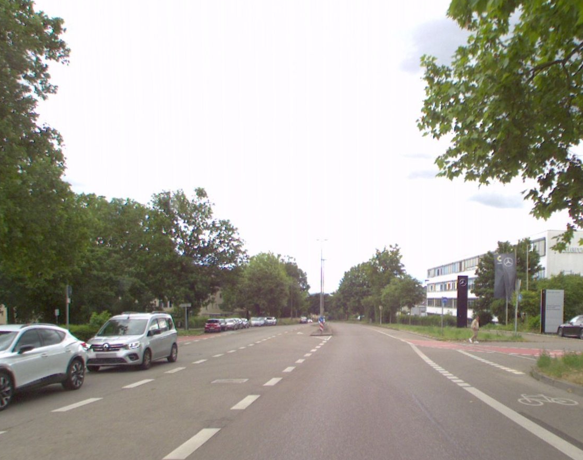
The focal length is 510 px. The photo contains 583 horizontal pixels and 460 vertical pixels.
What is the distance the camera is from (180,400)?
9.40 m

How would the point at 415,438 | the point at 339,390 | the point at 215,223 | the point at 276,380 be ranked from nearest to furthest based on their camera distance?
the point at 415,438
the point at 339,390
the point at 276,380
the point at 215,223

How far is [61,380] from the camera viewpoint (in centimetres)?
1151

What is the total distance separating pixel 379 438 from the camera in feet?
19.2

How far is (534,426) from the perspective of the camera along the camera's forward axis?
6221 millimetres

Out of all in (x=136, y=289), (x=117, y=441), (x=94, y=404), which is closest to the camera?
(x=117, y=441)

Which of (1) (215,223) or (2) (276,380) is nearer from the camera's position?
(2) (276,380)

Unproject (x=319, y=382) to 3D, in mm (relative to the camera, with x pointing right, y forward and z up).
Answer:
(662, 11476, -3501)

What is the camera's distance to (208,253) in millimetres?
60161

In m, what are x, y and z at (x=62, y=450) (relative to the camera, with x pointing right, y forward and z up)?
(-2.65, 5.94, -2.56)

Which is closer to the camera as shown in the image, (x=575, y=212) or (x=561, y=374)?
(x=575, y=212)

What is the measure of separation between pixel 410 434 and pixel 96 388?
8185mm

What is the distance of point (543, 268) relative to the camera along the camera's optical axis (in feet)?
199

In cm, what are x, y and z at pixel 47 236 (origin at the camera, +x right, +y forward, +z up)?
(-975, 2209, -44)

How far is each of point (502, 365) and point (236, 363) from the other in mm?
8552

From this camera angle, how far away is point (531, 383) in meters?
10.2

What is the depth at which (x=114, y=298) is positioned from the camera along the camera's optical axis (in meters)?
50.0

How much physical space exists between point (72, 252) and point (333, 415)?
1961cm

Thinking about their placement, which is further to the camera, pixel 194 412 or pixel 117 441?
pixel 194 412

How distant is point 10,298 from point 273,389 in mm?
36745

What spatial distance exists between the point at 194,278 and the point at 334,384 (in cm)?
4514

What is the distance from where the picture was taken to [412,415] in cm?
727

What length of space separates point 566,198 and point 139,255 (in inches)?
2270
